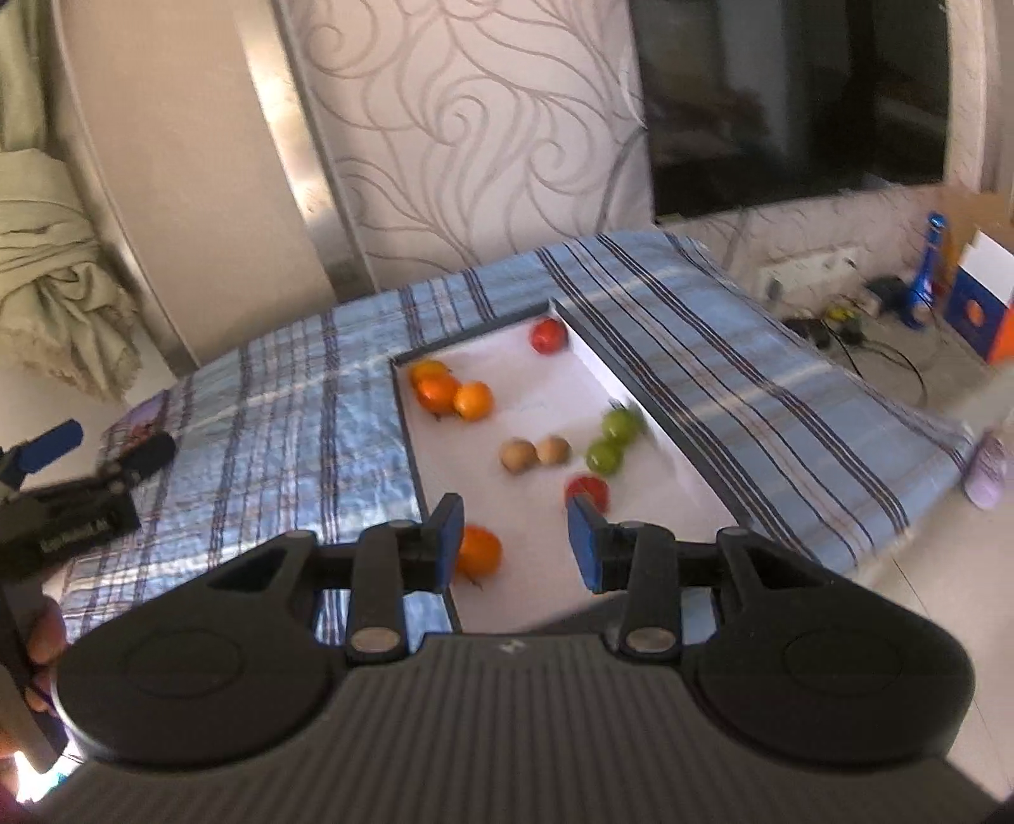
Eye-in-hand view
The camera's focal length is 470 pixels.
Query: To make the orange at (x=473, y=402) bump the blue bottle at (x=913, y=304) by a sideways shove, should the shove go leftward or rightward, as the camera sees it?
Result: rightward
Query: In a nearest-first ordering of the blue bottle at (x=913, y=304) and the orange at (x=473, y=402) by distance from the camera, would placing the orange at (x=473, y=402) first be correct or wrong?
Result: correct
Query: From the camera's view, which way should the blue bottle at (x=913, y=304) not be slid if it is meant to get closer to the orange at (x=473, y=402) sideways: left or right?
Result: right
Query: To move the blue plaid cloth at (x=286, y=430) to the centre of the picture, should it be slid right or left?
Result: right
